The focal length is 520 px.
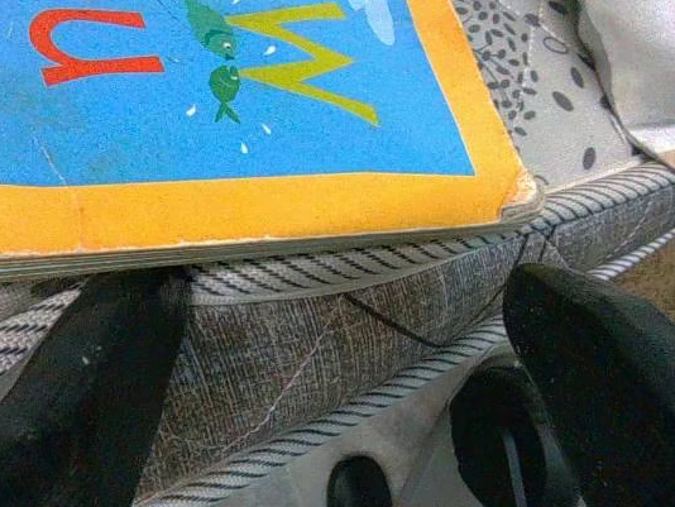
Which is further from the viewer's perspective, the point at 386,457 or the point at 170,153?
the point at 386,457

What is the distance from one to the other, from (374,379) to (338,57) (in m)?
0.08

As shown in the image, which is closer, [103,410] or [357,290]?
[103,410]

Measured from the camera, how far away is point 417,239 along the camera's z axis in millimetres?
113

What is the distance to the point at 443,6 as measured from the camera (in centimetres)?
14.4

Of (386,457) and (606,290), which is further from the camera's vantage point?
(386,457)

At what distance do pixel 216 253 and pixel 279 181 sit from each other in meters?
0.02

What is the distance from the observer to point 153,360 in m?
0.08

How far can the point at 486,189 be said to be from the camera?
0.402 feet

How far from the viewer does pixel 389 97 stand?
120 mm

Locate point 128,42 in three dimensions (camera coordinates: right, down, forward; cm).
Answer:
(-4.0, -4.0, 9.5)

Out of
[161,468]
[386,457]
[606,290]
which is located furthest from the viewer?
[386,457]

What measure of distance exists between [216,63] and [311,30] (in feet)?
0.09

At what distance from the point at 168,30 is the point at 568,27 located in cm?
14.6

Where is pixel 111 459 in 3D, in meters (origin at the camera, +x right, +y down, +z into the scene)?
(-0.030, 0.028, 0.068)

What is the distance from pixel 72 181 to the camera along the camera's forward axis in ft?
0.26

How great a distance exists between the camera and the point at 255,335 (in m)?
0.10

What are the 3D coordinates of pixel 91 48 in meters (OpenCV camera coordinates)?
(-0.045, -0.037, 0.091)

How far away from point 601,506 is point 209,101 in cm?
9.2

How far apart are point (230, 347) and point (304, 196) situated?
0.03m

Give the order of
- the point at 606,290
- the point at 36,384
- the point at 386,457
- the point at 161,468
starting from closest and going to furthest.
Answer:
the point at 36,384 → the point at 606,290 → the point at 161,468 → the point at 386,457

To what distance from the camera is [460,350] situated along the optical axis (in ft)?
0.47

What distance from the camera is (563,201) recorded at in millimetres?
152
